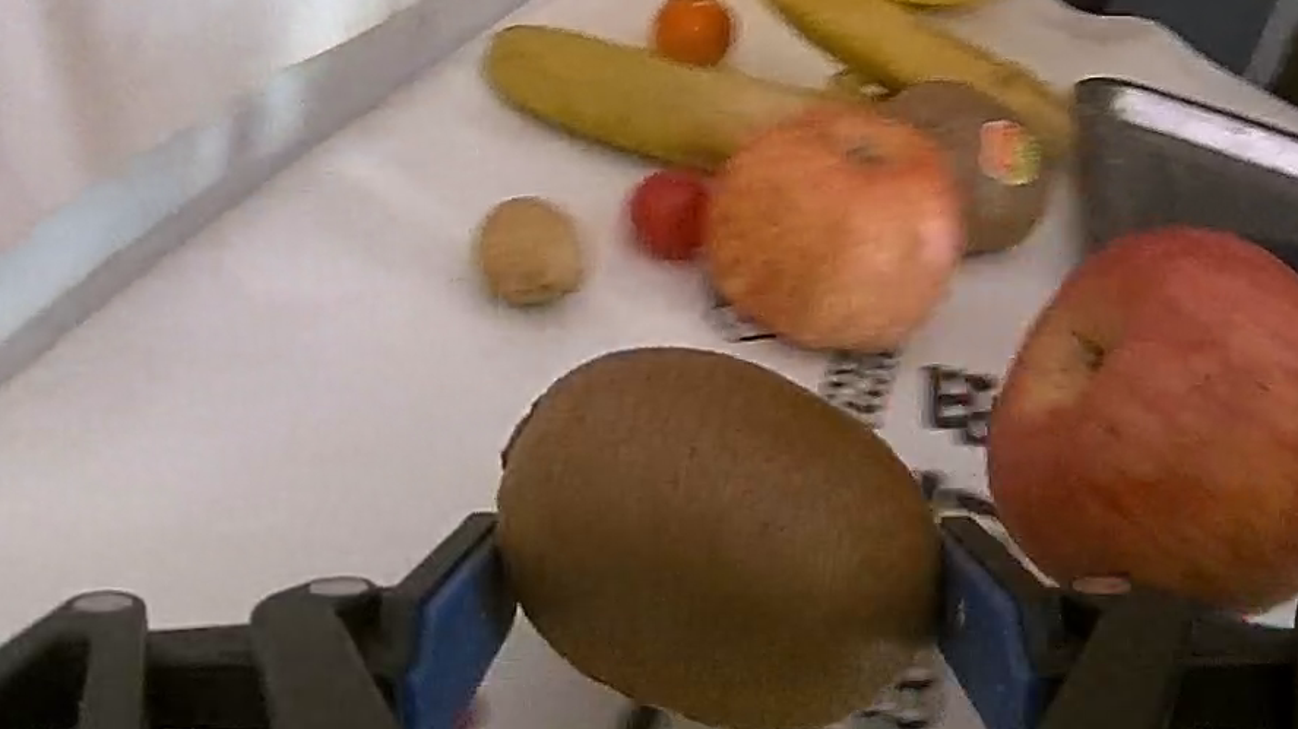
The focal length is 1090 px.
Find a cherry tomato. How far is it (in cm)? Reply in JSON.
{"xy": [668, 212], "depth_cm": 29.0}
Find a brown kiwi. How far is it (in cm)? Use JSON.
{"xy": [719, 519], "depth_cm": 12.5}
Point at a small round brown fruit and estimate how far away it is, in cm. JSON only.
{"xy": [532, 252], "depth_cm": 25.3}
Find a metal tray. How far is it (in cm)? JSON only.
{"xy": [1268, 197], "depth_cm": 44.0}
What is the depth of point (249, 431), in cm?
20.7
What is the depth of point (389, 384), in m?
0.231
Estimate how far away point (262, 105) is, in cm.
26.9
